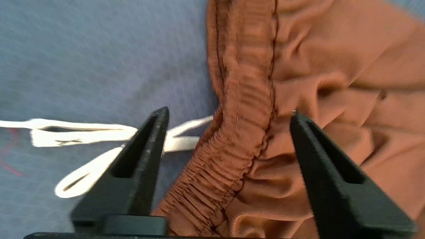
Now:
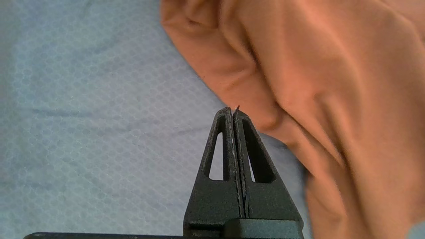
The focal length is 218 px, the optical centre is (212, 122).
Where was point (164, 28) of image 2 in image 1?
out of view
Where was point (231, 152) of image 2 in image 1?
on the gripper
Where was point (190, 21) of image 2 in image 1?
out of view
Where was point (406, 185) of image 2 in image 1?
out of view
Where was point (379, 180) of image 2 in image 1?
out of view
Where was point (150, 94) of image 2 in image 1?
out of view
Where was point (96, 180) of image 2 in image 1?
out of view
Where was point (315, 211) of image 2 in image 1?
out of view
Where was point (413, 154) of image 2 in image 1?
out of view
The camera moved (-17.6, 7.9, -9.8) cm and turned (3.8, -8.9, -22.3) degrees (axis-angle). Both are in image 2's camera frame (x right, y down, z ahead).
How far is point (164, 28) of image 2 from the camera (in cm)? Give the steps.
Match in image 1: out of view, so can't triangulate
Depth by eye ~ 21.5 cm
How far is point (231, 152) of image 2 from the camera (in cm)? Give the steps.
Match in image 1: it moves with the camera, so can't triangulate
Depth by eye ~ 9.7 cm
